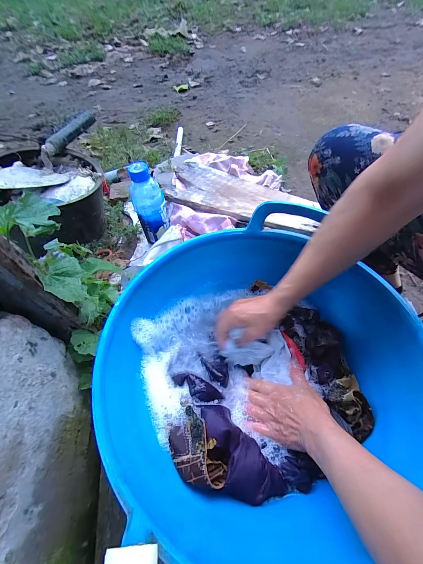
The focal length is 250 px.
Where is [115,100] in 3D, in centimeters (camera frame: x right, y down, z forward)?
(-54.9, -103.2, 139.9)

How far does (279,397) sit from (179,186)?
544 millimetres

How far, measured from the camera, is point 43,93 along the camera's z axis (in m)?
1.48

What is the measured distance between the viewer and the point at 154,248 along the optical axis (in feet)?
1.78

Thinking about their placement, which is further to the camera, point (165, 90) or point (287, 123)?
point (165, 90)

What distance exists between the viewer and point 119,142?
1057 mm

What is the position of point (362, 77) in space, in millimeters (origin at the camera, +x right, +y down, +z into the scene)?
(857, -1159, 1392)

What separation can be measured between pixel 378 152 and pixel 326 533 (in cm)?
46.2

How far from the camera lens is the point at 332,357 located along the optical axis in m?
0.39

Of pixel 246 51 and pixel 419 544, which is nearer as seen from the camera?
pixel 419 544

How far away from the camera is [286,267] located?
0.43 metres

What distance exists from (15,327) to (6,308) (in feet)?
0.20

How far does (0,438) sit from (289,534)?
31.3cm

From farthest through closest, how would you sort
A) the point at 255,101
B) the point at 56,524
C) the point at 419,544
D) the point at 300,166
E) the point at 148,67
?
the point at 148,67
the point at 255,101
the point at 300,166
the point at 56,524
the point at 419,544

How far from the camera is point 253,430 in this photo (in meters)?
0.35

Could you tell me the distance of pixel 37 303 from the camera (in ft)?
1.13

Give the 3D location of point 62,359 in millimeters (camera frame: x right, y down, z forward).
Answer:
(-227, 118, 375)

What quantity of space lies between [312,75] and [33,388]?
6.475ft

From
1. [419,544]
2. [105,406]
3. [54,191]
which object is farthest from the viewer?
[54,191]

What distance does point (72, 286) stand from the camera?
1.145 feet

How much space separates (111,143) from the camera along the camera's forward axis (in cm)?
107.0

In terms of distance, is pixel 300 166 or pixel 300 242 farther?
pixel 300 166

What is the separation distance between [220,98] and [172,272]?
1.36m
